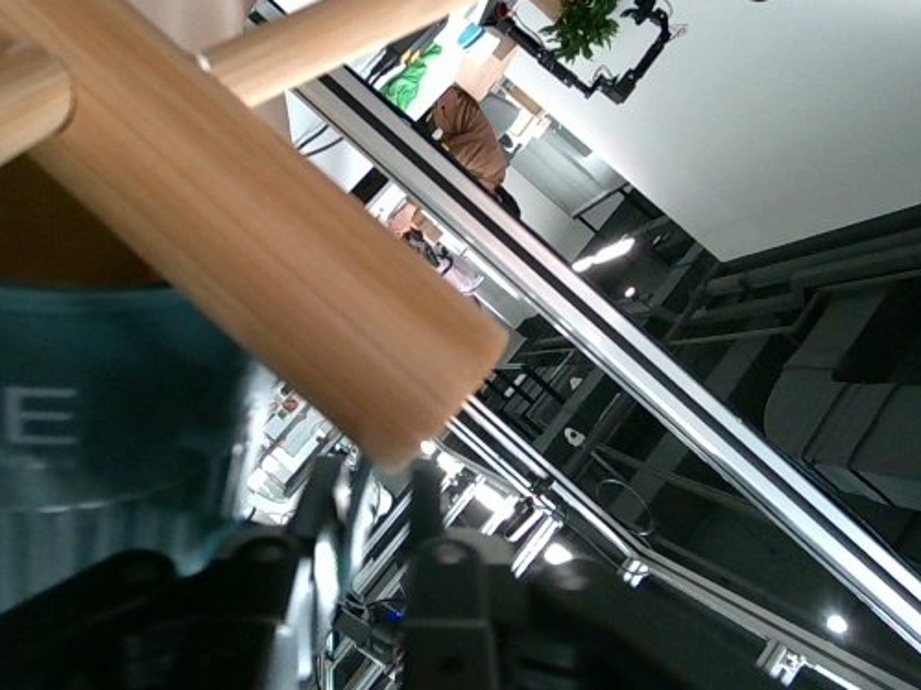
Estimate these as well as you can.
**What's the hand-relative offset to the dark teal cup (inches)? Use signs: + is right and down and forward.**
(-1.8, -1.6, -2.3)

